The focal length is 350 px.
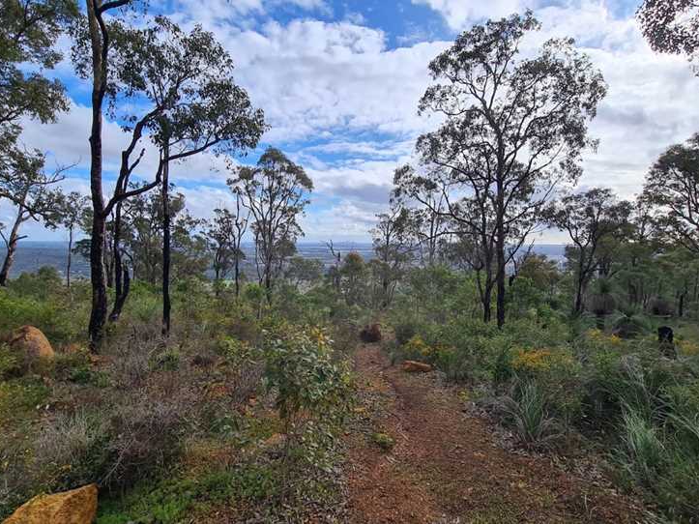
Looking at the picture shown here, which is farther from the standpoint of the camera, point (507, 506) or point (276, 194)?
point (276, 194)

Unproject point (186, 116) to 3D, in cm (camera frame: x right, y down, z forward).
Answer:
(-363, -322, 747)

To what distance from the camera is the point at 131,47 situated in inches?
281

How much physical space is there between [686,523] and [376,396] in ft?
13.7

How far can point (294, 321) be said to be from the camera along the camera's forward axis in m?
11.5

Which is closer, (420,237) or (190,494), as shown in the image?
(190,494)

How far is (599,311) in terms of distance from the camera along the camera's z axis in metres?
18.2

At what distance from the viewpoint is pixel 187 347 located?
6835mm

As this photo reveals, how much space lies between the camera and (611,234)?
20.7 m

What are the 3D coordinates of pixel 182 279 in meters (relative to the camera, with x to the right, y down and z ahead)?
(-7.22, 0.77, 14.50)

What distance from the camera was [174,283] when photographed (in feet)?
50.5

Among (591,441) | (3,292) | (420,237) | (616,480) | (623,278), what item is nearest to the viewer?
(616,480)

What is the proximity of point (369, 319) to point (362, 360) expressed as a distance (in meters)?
5.45

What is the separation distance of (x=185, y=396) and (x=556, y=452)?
4244 millimetres

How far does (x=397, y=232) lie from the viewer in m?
24.3

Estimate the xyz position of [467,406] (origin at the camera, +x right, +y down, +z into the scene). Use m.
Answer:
(1.88, 2.33, 5.66)

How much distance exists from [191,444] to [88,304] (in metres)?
8.06

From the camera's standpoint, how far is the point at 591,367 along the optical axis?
5.01 m

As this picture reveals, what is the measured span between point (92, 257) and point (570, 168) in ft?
46.6

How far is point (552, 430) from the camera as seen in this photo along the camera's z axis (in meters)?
4.36

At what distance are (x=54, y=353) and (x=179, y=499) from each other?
4589mm

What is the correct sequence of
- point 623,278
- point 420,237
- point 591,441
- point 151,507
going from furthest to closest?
point 623,278, point 420,237, point 591,441, point 151,507
